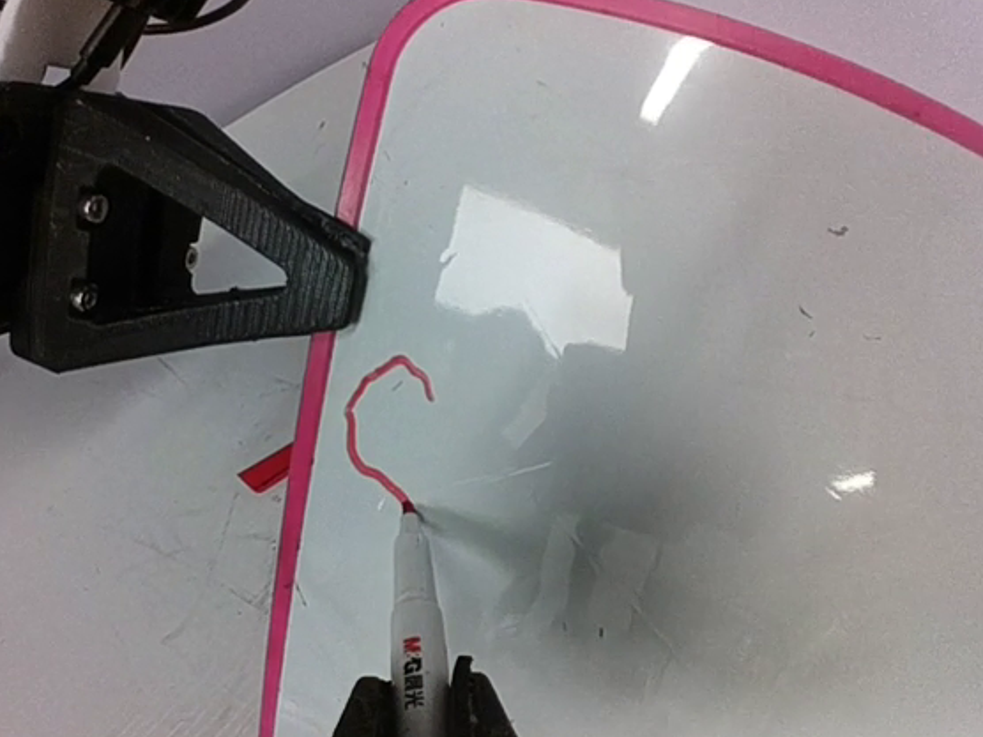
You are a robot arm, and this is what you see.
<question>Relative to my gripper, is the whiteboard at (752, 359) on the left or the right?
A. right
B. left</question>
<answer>A</answer>
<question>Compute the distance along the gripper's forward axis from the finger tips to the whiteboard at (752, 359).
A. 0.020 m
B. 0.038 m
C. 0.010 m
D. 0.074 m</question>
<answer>B</answer>
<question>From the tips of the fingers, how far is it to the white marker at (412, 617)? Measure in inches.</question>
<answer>0.7 in.</answer>
